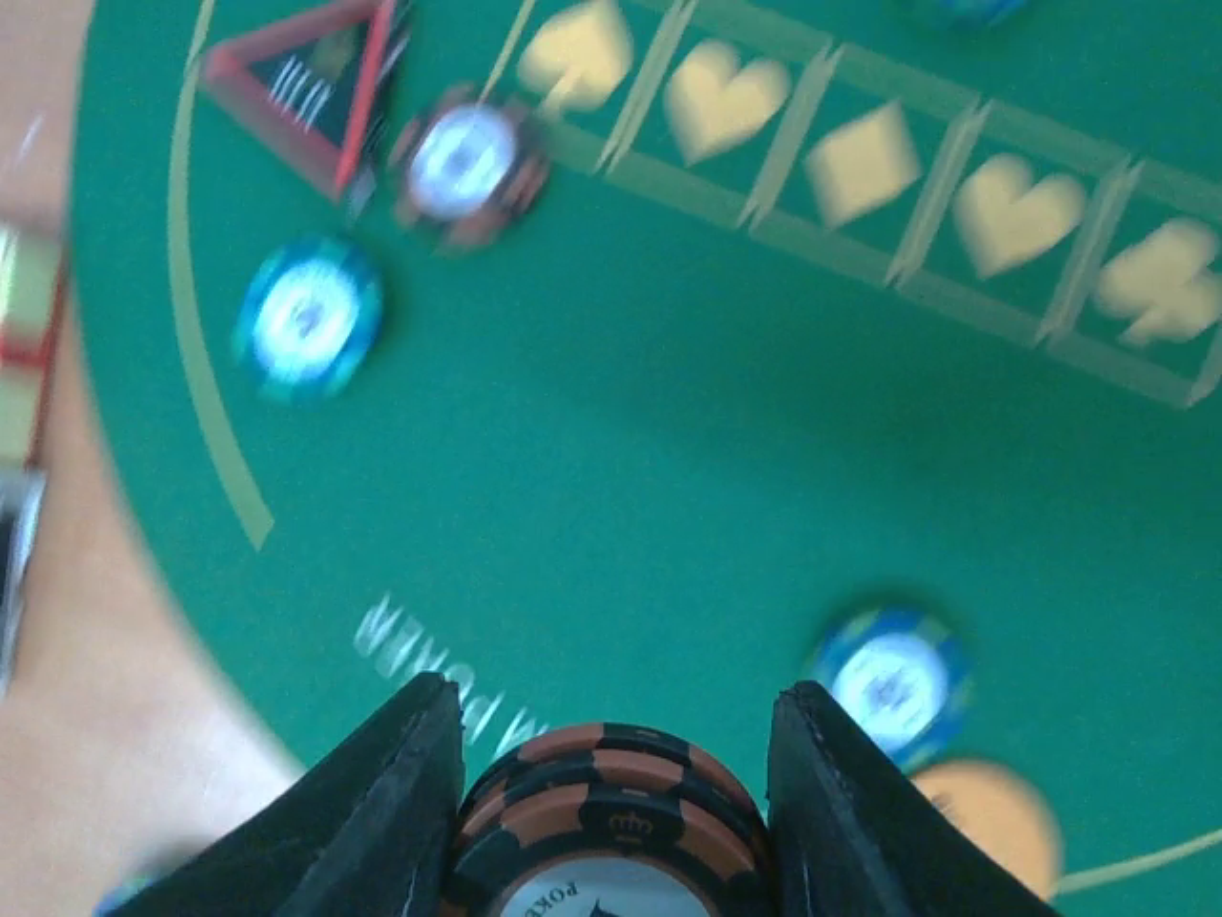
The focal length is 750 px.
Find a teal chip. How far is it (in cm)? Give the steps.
Pixel: (312, 306)
Opposite edges: (248, 289), (369, 350)
Size in pixels = √((369 - 248)² + (350 - 289)²) = 136 px
Actual size ≈ 4.0 cm
Distance = focal length · actual size / size in pixels = 750 · 4.0 / 136 = 22.1 cm
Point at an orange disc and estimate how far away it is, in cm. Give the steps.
Pixel: (986, 801)
Opposite edges: (946, 764), (1060, 866)
Size in pixels = √((1060 - 946)² + (866 - 764)²) = 153 px
Actual size ≈ 4.0 cm
Distance = focal length · actual size / size in pixels = 750 · 4.0 / 153 = 19.6 cm
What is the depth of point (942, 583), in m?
0.21
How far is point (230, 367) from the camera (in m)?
0.22
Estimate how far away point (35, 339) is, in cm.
22.0
